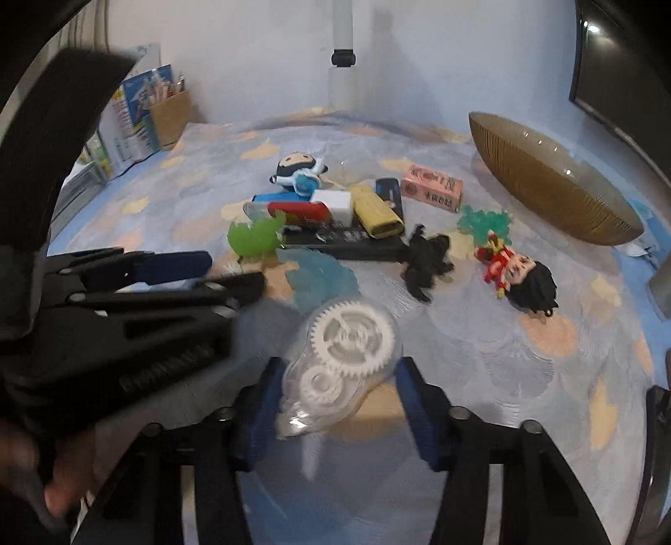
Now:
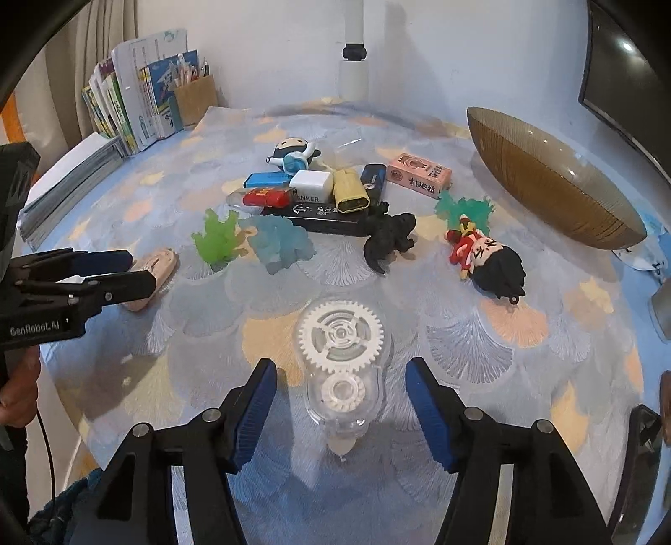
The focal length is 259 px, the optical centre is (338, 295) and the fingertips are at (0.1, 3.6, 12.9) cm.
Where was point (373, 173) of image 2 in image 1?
[388, 189]
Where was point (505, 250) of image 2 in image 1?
[538, 266]
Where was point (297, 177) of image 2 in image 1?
[315, 199]
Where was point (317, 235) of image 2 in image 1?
[348, 264]
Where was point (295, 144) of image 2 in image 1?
[301, 160]
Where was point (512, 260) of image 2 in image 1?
[545, 276]
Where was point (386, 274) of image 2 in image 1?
[431, 303]
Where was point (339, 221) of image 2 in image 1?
[372, 248]
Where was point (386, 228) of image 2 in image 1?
[426, 254]
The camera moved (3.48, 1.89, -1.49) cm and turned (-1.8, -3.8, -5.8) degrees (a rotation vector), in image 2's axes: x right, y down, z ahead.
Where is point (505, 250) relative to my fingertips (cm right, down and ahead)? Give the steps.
In image 1: (538, 266)
Lens distortion: too large to triangulate
Estimated depth ≈ 13.3 cm
Right of the camera ≈ 10.3 cm
Down from the camera ≈ -2.8 cm
Offset = (right, down, depth) - fingertips = (10.3, -2.8, 13.3) - (0.1, 3.6, 12.9) = (10.2, -6.4, 0.4) cm
Between the fingers? no
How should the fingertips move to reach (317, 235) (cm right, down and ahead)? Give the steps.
In image 1: (348, 264)
Lens distortion: small
With the camera's turn undone = (348, 264) rotated by (1.8, 3.8, 5.8) degrees = (369, 258)
Shift in x = 369 - 317 = 52 px
Pixels from centre = 369 - 338 = 31 px
Depth = (focal length · move right - pixels from centre · move ahead) / shift = (259 · 3.48 - 31 · (-1.49)) / 52 = (901.32 - (-46.19)) / 52 = 947.51 / 52 = 18.2 cm
Right of the camera = (x - centre x) · depth / focal length = (317 - 338) · 18.2 / 259 = -1.5 cm
Down from the camera = (y - centre y) · depth / focal length = (235 - 295) · 18.2 / 259 = -4.2 cm
Offset = (right, down, depth) - fingertips = (-1.5, -4.2, 18.2) - (0.1, 3.6, 12.9) = (-1.6, -7.8, 5.3) cm
Between the fingers? no
